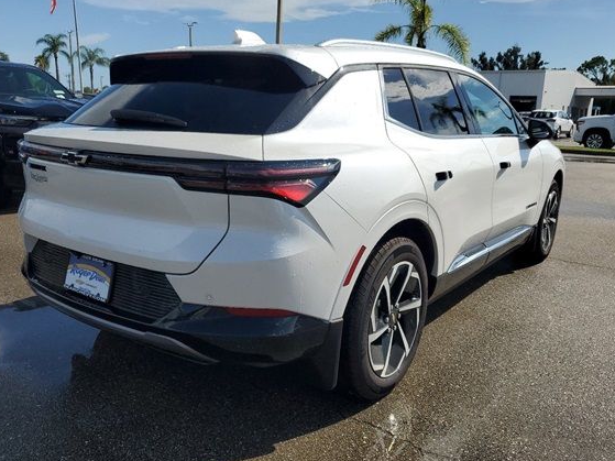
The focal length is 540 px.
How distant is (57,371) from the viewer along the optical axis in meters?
3.00

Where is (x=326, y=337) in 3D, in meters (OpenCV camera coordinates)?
(0.08, 0.45, 2.30)

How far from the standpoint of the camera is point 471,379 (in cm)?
308

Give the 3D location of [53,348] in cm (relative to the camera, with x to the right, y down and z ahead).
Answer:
(-152, 71, 326)

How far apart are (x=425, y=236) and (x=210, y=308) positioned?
1337 mm

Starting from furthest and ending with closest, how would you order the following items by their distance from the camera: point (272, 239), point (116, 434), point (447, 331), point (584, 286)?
point (584, 286) > point (447, 331) > point (116, 434) > point (272, 239)

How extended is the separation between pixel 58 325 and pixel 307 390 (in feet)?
5.88

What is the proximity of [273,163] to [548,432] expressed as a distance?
1.84 metres

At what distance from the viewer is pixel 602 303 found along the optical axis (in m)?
4.31

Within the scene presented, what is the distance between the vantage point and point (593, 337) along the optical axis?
3665 mm

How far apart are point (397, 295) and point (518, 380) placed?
93 centimetres

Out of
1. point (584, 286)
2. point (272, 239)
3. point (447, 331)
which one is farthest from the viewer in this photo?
point (584, 286)

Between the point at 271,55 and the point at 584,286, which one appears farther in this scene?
the point at 584,286

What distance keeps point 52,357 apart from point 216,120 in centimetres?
181

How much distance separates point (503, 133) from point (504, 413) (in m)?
2.18

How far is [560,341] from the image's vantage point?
11.8 feet

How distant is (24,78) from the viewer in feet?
25.7

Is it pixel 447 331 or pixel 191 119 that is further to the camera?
pixel 447 331

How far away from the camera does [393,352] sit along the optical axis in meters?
2.86

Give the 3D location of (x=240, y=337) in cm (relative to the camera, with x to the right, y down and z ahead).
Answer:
(-26, 42, 214)

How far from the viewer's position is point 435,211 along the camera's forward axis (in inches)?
116

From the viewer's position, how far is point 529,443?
2.51 meters

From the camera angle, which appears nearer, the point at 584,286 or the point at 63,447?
the point at 63,447
